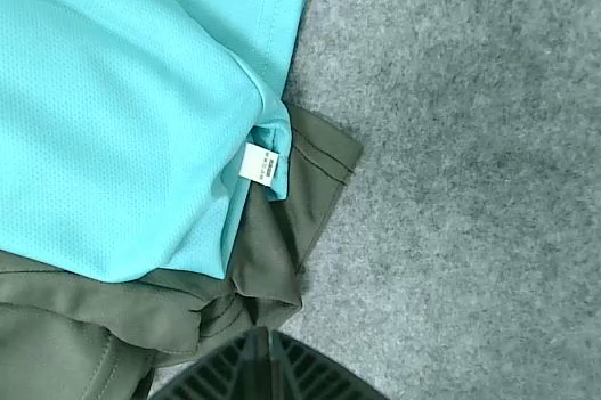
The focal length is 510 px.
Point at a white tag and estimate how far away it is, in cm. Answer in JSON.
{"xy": [265, 166], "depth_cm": 19.4}
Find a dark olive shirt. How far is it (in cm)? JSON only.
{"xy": [40, 335], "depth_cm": 18.5}
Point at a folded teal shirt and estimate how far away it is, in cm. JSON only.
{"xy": [86, 130], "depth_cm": 16.9}
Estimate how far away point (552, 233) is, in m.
0.217
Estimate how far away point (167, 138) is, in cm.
17.6
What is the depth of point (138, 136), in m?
0.174
